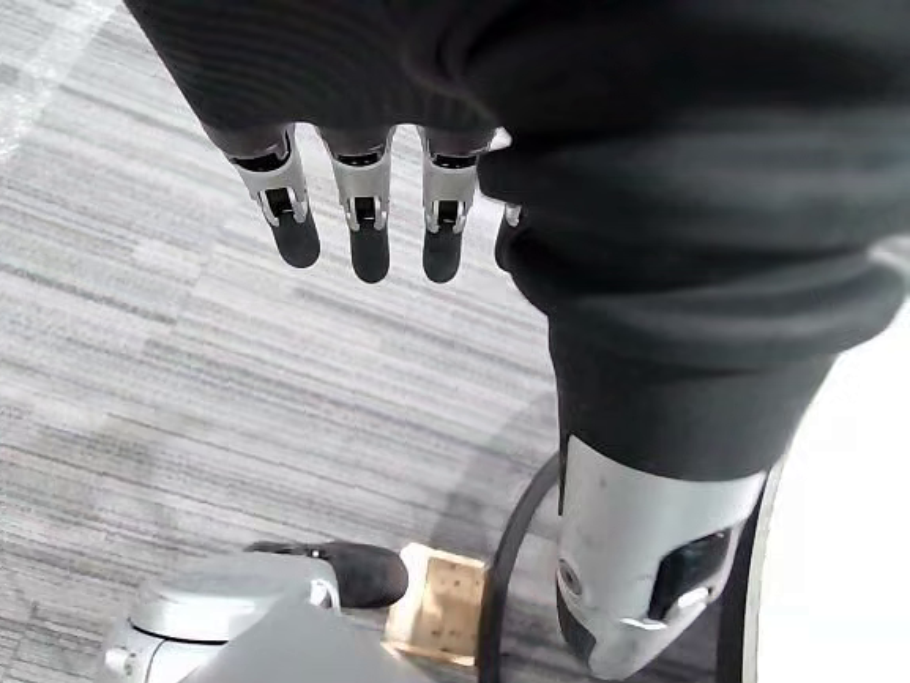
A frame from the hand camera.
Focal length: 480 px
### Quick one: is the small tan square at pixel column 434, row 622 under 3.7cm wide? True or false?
False.

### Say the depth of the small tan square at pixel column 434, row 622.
541mm.

